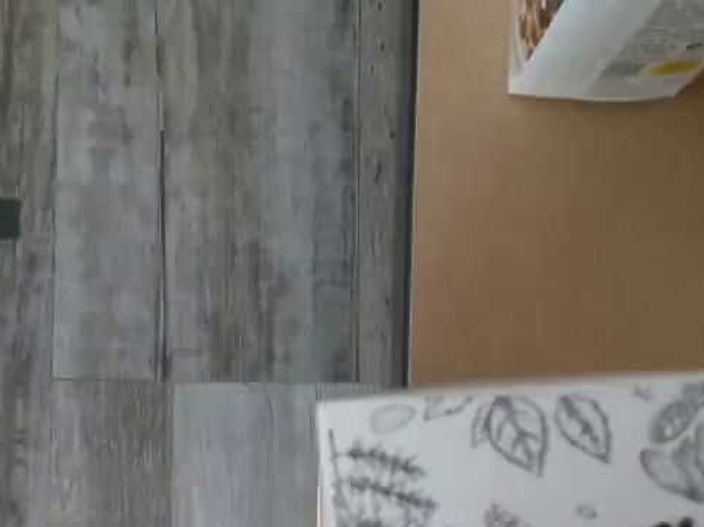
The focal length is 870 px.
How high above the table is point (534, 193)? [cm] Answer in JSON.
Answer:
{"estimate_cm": 0.0}
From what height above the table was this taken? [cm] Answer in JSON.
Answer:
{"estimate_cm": 30.7}
